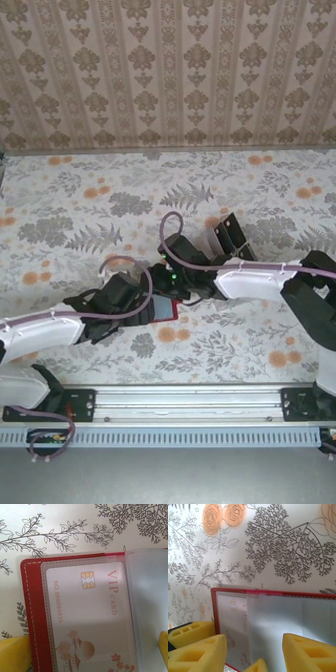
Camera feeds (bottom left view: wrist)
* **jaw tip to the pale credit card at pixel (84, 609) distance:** 0.02 m.
